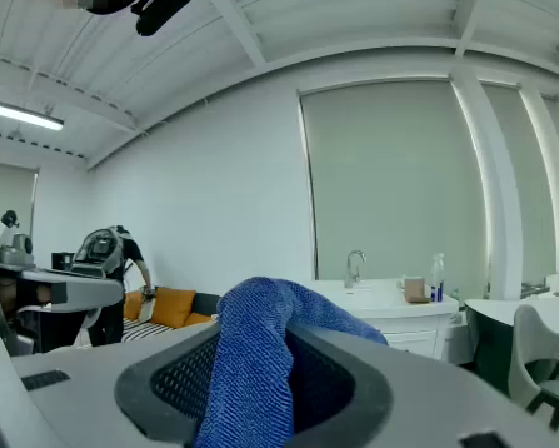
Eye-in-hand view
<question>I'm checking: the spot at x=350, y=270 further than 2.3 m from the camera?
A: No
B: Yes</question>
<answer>A</answer>
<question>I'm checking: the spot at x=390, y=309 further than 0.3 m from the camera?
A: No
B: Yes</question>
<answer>B</answer>
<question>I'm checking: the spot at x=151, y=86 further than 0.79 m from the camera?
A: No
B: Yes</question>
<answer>B</answer>
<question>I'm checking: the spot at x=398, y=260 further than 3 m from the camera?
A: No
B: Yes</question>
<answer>A</answer>
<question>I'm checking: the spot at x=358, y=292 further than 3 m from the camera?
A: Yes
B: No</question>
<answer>B</answer>
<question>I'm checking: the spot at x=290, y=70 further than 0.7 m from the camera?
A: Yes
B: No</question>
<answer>A</answer>
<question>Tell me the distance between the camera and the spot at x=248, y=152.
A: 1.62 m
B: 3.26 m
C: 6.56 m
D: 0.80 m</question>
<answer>A</answer>
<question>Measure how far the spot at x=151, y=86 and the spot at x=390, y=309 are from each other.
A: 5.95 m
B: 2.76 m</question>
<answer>B</answer>
